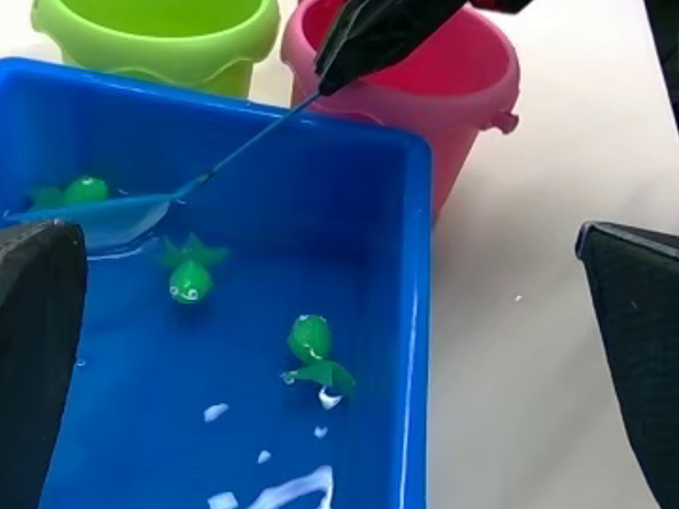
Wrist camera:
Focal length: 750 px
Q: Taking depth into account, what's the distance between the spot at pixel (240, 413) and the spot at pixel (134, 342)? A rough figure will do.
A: About 5 cm
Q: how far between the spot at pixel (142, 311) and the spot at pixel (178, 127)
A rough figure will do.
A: About 8 cm
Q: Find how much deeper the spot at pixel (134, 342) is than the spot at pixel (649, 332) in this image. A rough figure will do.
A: About 21 cm
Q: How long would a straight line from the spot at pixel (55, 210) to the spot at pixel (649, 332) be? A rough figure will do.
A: About 28 cm
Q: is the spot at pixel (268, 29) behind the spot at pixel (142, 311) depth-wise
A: Yes
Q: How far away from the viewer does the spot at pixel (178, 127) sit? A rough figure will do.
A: About 32 cm
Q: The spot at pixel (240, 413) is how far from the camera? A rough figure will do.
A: About 28 cm
